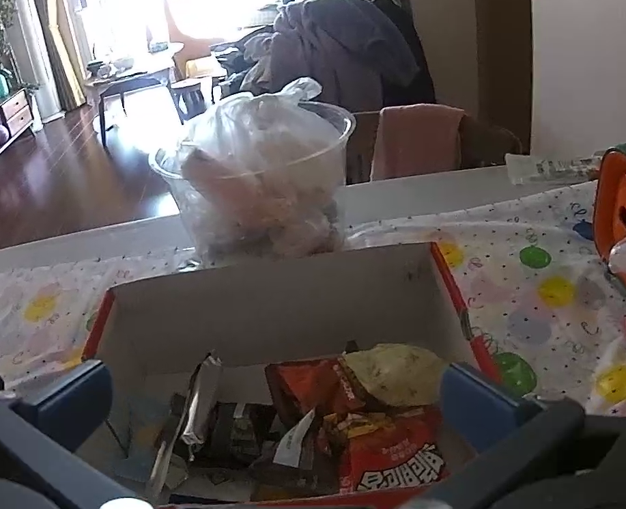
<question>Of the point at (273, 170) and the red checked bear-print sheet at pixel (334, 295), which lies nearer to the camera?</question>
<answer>I can't find the red checked bear-print sheet in this picture.</answer>
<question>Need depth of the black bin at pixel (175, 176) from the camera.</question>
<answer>I'd need a view that shows the black bin, and this one doesn't.</answer>
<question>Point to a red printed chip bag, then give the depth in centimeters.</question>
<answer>(389, 455), 32 cm</answer>
